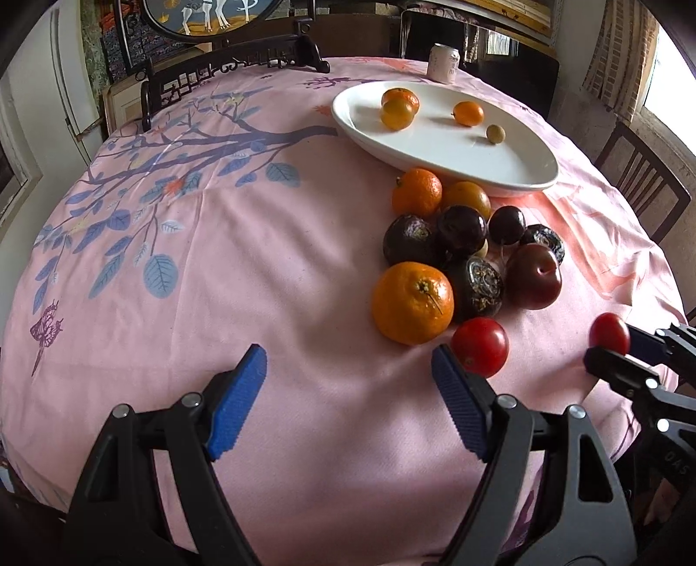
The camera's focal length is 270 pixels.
how much farther is the pink tablecloth seen at 260,270 compared to the red tomato seen at 480,345
Use a full sentence.
Answer: The distance from the camera to the pink tablecloth seen at 260,270 minus the distance to the red tomato seen at 480,345 comes out to 1.8 inches.
The spot at 165,328 is how far from the camera? Use a full sentence.
Answer: Measured from the camera, the spot at 165,328 is 5.1 inches away.
Now find how far the pink tablecloth seen at 260,270 is from the large orange seen at 412,301. Use a full sentence.
Answer: Taking depth into account, the large orange seen at 412,301 and the pink tablecloth seen at 260,270 are 3.6 inches apart.
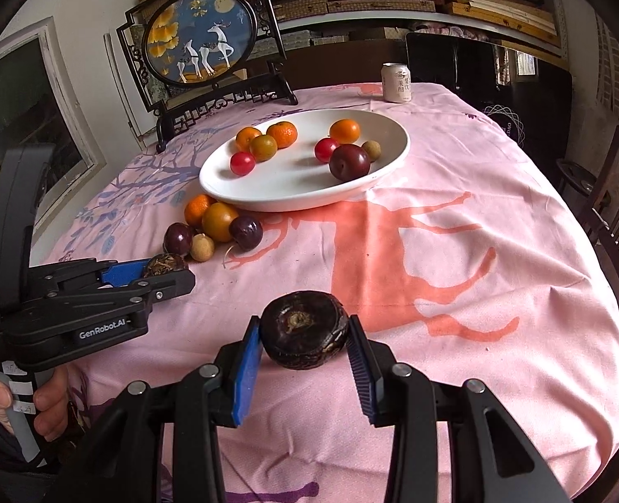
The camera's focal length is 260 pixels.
how much farther is the cloth seen at 475,319 compared to the spot at 103,327
Use a full sentence.
Answer: The distance from the camera to the cloth seen at 475,319 minus the distance to the spot at 103,327 comes out to 1.3 inches.
The spot at 315,194 is how far from the camera? Use a full sentence.
Answer: Measured from the camera, the spot at 315,194 is 7.8 inches away.
Now find how far the spot at 101,312 is from the cloth seen at 475,319. Use a full sentence.
Answer: Taking depth into account, the cloth seen at 475,319 and the spot at 101,312 are 7.8 inches apart.
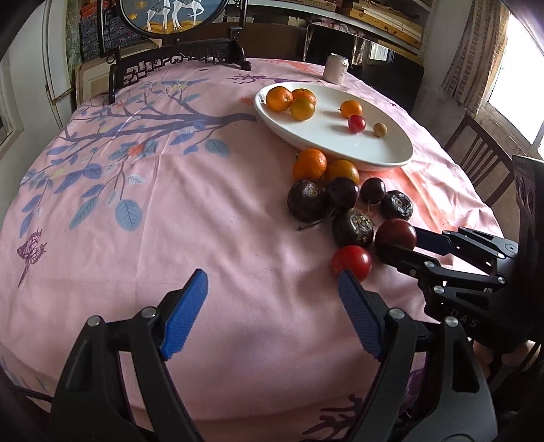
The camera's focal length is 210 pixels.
how much farther is the spot at 218,64 compared to the dark red plum seen at 394,235
Use a full sentence.
Answer: The distance from the camera to the spot at 218,64 minus the distance to the dark red plum seen at 394,235 comes out to 13.3 inches.
The spot at 216,363 is how far from the camera? Use a full sentence.
Answer: Measured from the camera, the spot at 216,363 is 4.1 inches away.
Now find how far the red tomato seen at 351,262 is from the dark red plum seen at 394,235. Use a full sentence.
Answer: Taking depth into account, the dark red plum seen at 394,235 and the red tomato seen at 351,262 are 2.0 inches apart.
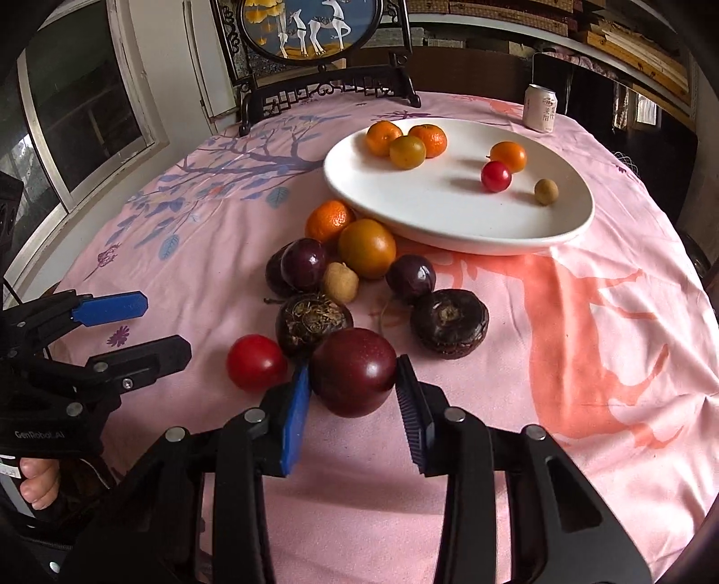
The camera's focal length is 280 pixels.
how much farther is the drink can seen at 540,108 compared to the red cherry tomato seen at 496,176
Use a full sentence.
Answer: The distance from the camera to the drink can seen at 540,108 minus the distance to the red cherry tomato seen at 496,176 comes out to 4.8 inches.
The dark red plum seen at 353,370 is how far from the camera? Use a full sentence.
Answer: Measured from the camera, the dark red plum seen at 353,370 is 4.1 inches away.
Now find how far the spot at 254,439 is from the dark red plum seen at 353,370. Use a full sentence.
Answer: Taking depth into account, the dark red plum seen at 353,370 and the spot at 254,439 are 1.9 inches apart.
